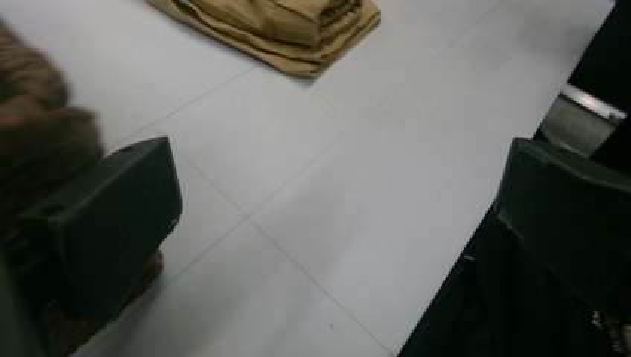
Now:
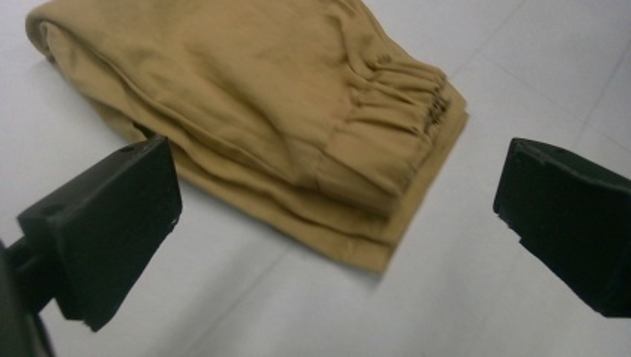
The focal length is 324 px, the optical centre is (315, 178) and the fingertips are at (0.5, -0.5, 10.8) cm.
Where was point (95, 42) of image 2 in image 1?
out of view
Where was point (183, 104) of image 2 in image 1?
out of view
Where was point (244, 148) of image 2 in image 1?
[232, 11]
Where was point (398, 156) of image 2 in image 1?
[317, 1]
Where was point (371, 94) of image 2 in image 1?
out of view
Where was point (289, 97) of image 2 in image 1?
out of view
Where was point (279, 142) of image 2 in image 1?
[252, 6]
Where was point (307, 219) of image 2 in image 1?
[268, 50]
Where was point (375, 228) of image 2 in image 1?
[307, 53]
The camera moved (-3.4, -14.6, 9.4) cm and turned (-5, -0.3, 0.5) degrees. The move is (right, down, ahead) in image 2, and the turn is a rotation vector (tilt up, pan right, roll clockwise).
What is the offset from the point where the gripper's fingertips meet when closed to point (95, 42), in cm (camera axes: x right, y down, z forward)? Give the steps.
In image 1: out of view, so can't triangulate
Depth ≈ 16.0 cm
Right of the camera ≈ -11.0 cm
Down from the camera ≈ -6.8 cm
Offset = (right, down, depth) − fingertips = (-11.0, -6.8, 16.0) − (0.5, -0.5, 10.8) = (-11.5, -6.3, 5.2) cm
Between the fingers? no
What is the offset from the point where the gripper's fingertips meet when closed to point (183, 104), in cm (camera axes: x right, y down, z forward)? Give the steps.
In image 1: out of view, so can't triangulate
Depth ≈ 16.0 cm
Right of the camera = (x − centre x) × depth ÷ focal length = (183 − 315) × 16.0 ÷ 324 = -6.5 cm
Down from the camera = (y − centre y) × depth ÷ focal length = (104 − 178) × 16.0 ÷ 324 = -3.7 cm
Offset = (right, down, depth) − fingertips = (-6.5, -3.7, 16.0) − (0.5, -0.5, 10.8) = (-7.0, -3.2, 5.2) cm
Between the fingers? no
